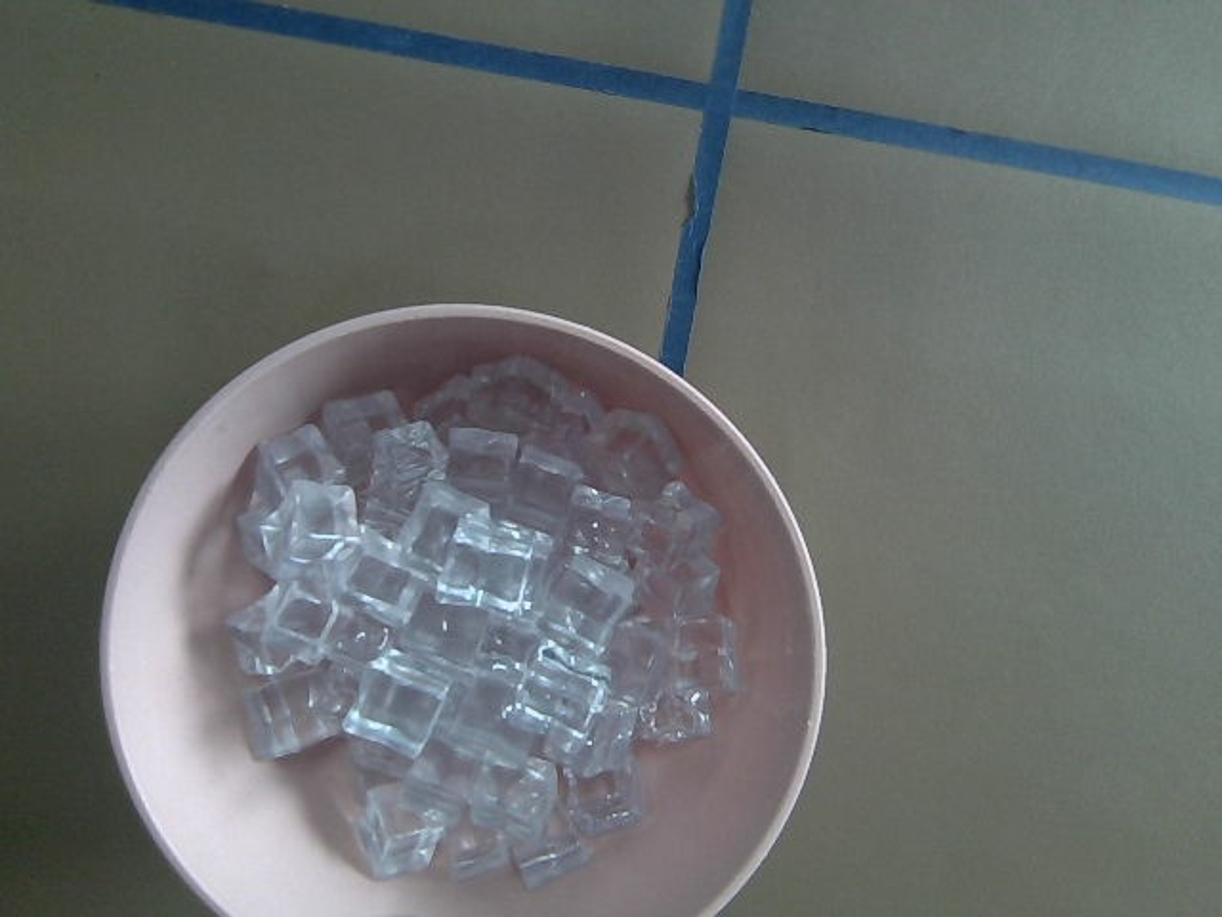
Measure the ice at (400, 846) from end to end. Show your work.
Actual size: about 2.8 cm
Opposite edges: (363, 812), (424, 867)
Size in pixels = sqrt((424 - 363)^2 + (867 - 812)^2) = 82 px
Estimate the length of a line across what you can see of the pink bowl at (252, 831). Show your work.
Actual size: about 19.9 cm
Opposite edges: (104, 611), (820, 611)
Size in pixels = 820 - 104 = 716 px
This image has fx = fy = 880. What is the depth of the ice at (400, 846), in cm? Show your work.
Depth = focal length * actual size / size in pixels = 880 * 2.8 / 82 = 30.0 cm
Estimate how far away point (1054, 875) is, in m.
0.357
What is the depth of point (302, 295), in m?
0.337
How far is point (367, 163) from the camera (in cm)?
33.3
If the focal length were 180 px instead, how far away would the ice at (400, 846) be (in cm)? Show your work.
Depth = focal length * actual size / size in pixels = 180 * 2.8 / 82 = 6.1 cm
